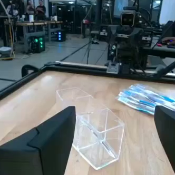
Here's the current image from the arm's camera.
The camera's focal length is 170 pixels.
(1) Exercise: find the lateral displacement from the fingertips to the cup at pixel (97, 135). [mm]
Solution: My estimate is 13 millimetres to the left.
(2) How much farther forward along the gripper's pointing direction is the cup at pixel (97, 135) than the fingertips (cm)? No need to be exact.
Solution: 21 centimetres from the fingertips.
